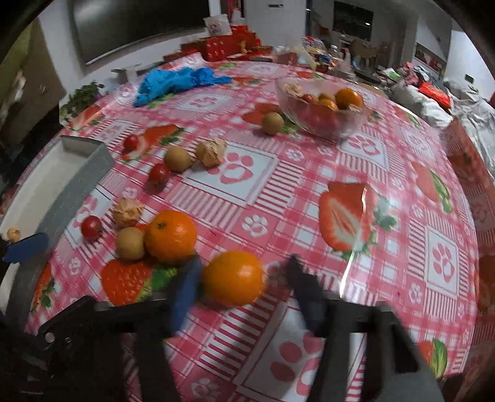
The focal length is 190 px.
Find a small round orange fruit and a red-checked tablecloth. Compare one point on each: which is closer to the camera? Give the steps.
Small round orange fruit: at (233, 277), depth ≈ 9.4 cm
Red-checked tablecloth: at (309, 198), depth ≈ 15.7 cm
Depths: 9.4 < 15.7
Closer to the camera: small round orange fruit
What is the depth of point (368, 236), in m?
0.133
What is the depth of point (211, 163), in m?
0.176
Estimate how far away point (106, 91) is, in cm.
120.2
